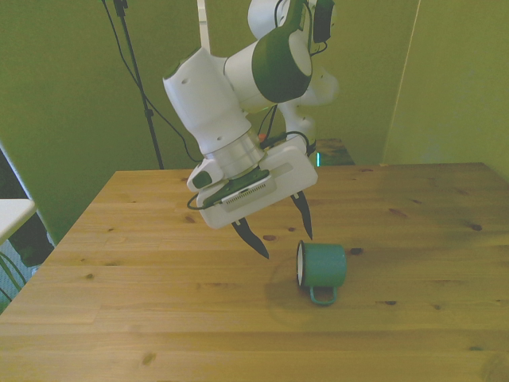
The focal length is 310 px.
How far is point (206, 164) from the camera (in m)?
0.465
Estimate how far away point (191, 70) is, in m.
0.403
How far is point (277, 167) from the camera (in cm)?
47.7
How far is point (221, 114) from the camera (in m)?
0.423
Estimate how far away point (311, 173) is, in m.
0.475
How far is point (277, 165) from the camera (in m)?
0.476
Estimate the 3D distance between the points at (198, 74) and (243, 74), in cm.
7.3
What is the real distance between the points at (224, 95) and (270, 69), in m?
0.070
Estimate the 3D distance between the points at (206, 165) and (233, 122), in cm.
7.7
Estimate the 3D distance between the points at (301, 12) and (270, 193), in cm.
29.6
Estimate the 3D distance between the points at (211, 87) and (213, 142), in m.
0.074
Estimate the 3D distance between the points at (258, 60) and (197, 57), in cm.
8.2
